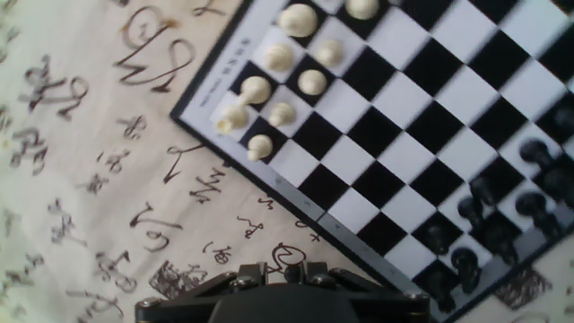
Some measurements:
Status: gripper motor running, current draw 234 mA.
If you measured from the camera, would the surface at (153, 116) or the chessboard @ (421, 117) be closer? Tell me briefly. The chessboard @ (421, 117) sits closer.
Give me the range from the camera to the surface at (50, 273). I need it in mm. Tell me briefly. I'd estimate 314 millimetres.
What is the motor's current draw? The gripper motor is drawing 234 mA.
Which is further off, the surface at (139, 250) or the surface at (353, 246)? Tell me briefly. The farther one is the surface at (139, 250).
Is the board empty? No, it has pieces on it.
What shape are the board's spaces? Square.
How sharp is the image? The image is somewhat soft and blurry.
